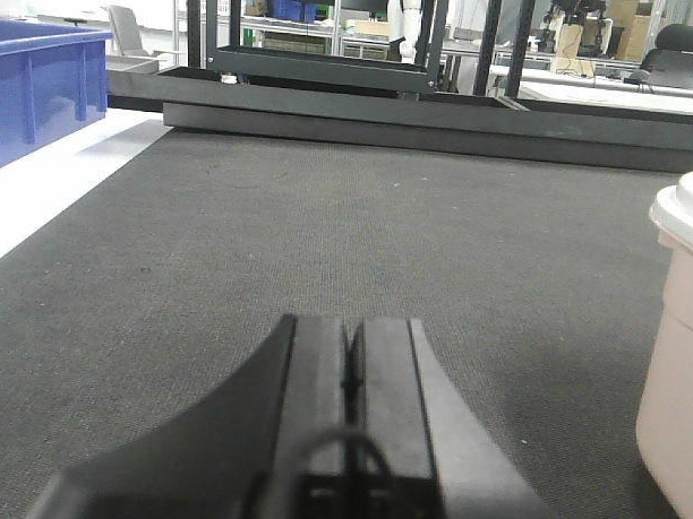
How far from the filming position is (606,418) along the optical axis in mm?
347

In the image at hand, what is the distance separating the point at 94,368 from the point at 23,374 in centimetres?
4.2

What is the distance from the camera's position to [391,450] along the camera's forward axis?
77 millimetres

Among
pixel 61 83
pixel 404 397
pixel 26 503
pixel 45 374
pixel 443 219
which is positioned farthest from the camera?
pixel 61 83

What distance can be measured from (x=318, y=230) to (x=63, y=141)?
0.485 metres

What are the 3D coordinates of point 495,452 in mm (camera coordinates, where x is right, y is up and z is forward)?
(20, -26, 77)

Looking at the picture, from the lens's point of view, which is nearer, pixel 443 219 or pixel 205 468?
pixel 205 468

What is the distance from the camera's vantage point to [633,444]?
324 mm

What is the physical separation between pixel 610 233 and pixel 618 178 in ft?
1.013

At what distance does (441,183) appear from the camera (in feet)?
2.559

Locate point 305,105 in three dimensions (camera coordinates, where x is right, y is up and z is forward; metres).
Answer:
(-0.067, 0.250, 0.896)

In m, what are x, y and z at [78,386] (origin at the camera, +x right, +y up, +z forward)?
(-0.151, -0.072, 0.319)

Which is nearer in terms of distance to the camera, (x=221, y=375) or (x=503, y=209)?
(x=221, y=375)

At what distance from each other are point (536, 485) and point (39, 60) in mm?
773

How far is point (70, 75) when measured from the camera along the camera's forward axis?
813mm

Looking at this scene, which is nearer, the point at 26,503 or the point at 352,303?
the point at 26,503

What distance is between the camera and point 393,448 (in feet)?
0.254

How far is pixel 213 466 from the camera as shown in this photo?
0.213 ft

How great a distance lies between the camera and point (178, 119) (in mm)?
915

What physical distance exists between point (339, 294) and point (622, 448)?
0.743 ft

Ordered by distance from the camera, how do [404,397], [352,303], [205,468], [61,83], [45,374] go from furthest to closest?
[61,83], [352,303], [45,374], [404,397], [205,468]

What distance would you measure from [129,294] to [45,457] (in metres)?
0.160

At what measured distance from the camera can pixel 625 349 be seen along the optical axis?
0.427m
